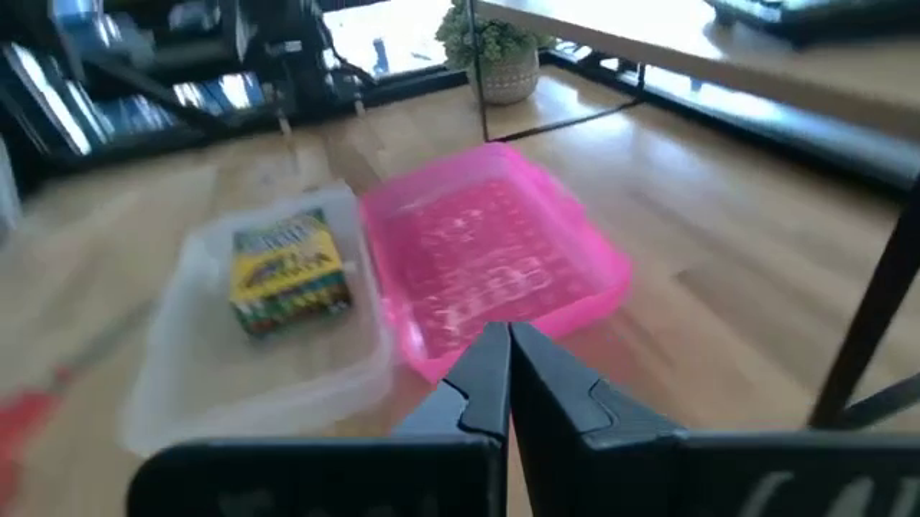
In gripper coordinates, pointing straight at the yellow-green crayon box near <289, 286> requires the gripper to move down.
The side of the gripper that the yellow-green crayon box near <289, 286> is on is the left.
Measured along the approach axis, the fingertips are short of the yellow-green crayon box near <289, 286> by 17.7 centimeters.
